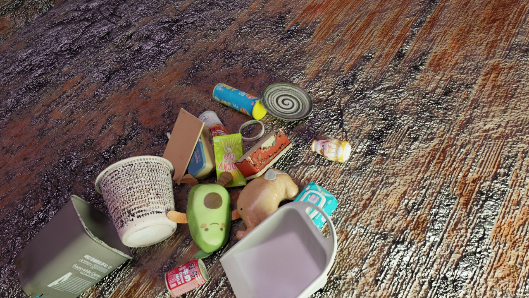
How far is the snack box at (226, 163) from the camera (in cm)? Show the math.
Edges: (226, 134), (232, 187)
Physical span parallel to the image plane ≈ 15.7 cm
Span in the image = √((232 - 226)² + (187 - 134)²) = 53 px
Focal length ≈ 380 px
Depth = focal length · physical span / span in the image = 380 · 15.7 / 53 = 112.6 cm
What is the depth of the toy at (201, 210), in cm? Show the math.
Edges: (169, 219), (231, 175)
Physical span parallel to the image plane ≈ 21.0 cm
Span in the image = √((231 - 169)² + (219 - 175)²) = 76 px
Depth = focal length · physical span / span in the image = 380 · 21.0 / 76 = 105.0 cm
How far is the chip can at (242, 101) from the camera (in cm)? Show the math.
Edges: (213, 88), (266, 113)
Physical span parallel to the image plane ≈ 20.5 cm
Span in the image = √((266 - 213)² + (113 - 88)²) = 59 px
Depth = focal length · physical span / span in the image = 380 · 20.5 / 59 = 132.0 cm
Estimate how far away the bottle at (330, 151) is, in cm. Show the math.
Edges: (311, 144), (350, 153)
Physical span parallel to the image plane ≈ 11.6 cm
Span in the image = √((350 - 311)² + (153 - 144)²) = 40 px
Depth = focal length · physical span / span in the image = 380 · 11.6 / 40 = 110.2 cm
